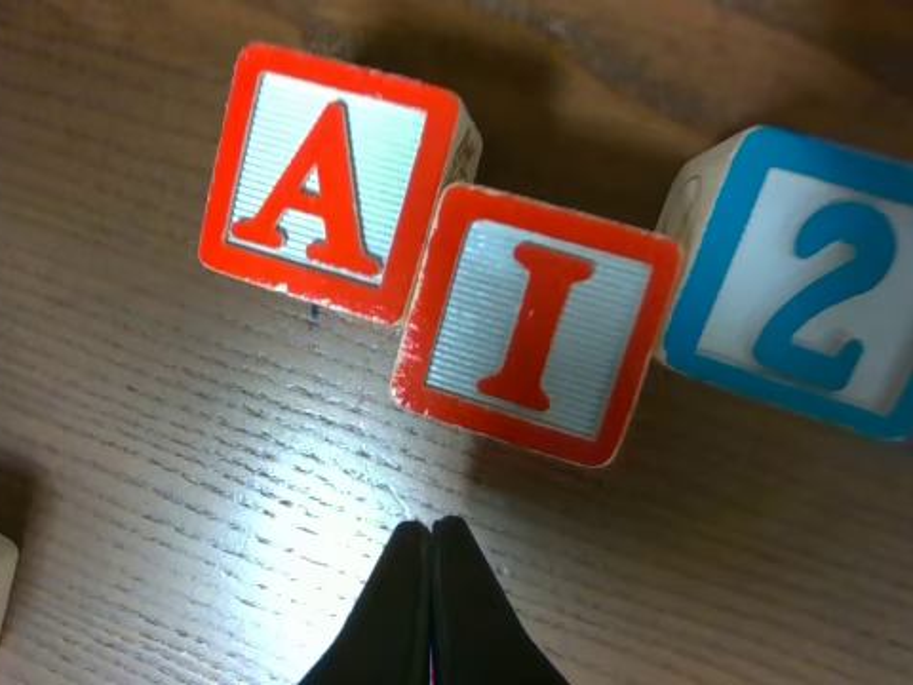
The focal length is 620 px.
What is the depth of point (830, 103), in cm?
9.3
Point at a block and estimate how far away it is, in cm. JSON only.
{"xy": [349, 139], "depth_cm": 7.7}
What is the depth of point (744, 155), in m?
0.07
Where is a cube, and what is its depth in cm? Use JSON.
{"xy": [843, 244], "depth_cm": 6.9}
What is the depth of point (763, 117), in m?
0.10
